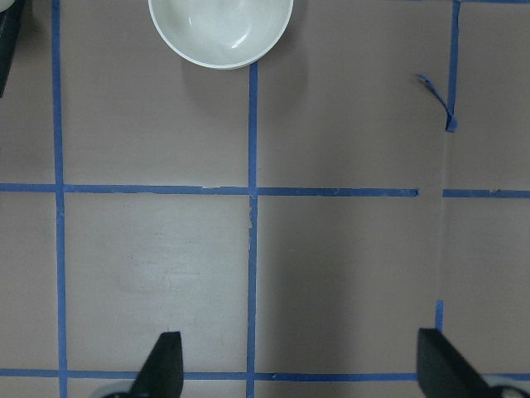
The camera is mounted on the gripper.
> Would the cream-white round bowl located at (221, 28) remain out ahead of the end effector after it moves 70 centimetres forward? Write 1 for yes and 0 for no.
0
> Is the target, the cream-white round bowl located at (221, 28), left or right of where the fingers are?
left
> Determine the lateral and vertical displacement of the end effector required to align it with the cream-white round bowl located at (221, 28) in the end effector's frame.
7.0 centimetres to the left and 22.8 centimetres up
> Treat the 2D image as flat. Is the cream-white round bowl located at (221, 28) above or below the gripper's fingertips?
above
